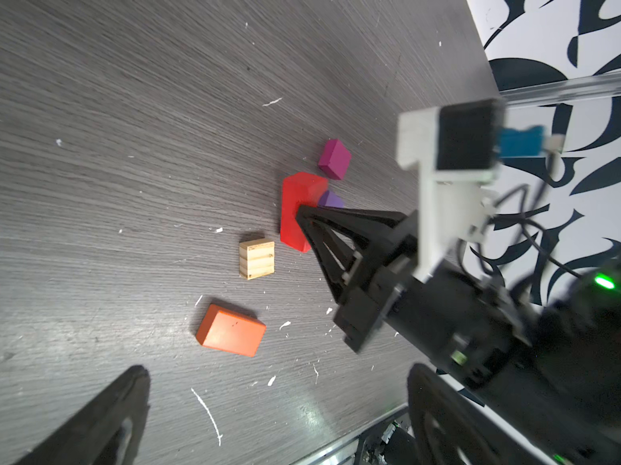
<question>If each object's y is its pixel distance from the top edge of the image, which is farther from zero, the orange block near x=229, y=331 or the purple cube near x=336, y=156?
a) the purple cube
b) the orange block</question>
<answer>b</answer>
<question>A sideways reach starts at the orange block near x=229, y=331 and ends at the purple cube near x=336, y=156. Which image direction is that, left or right?
a) right
b) left</question>
<answer>a</answer>
<question>If this photo were mirrored top-to-bottom, would the purple cube near x=336, y=156 appear on the left or right of the orange block near x=229, y=331?
a) right
b) left</question>
<answer>a</answer>
